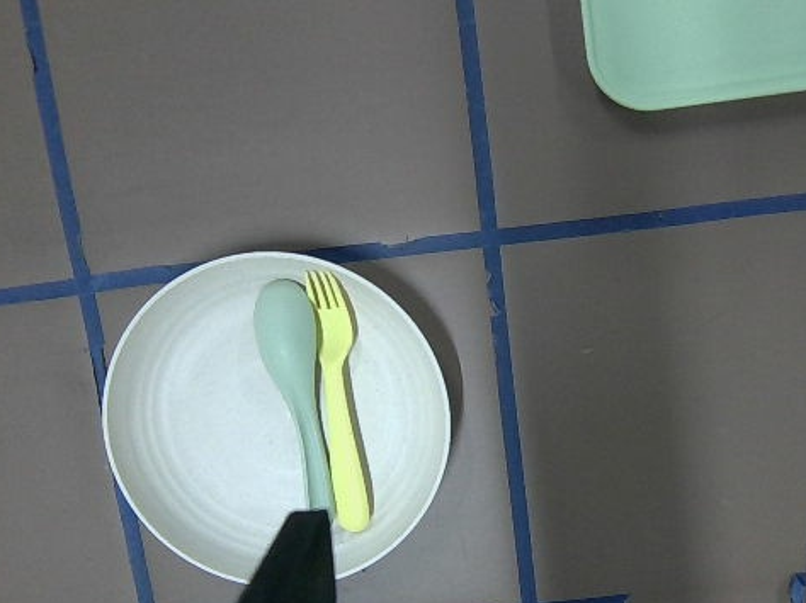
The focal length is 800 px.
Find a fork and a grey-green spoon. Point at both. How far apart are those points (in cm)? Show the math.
Fork: at (325, 293), depth ~ 45.0 cm
Grey-green spoon: at (284, 318), depth ~ 45.0 cm
Difference across the image ~ 2.7 cm
Depth difference = 45.0 - 45.0 = 0.0 cm
Total distance = sqrt(difference across the image**2 + depth difference**2) = sqrt(2.7**2 + 0.0**2) = 2.7 cm
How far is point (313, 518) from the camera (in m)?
0.138
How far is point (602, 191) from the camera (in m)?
0.461
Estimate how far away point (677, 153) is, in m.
0.458
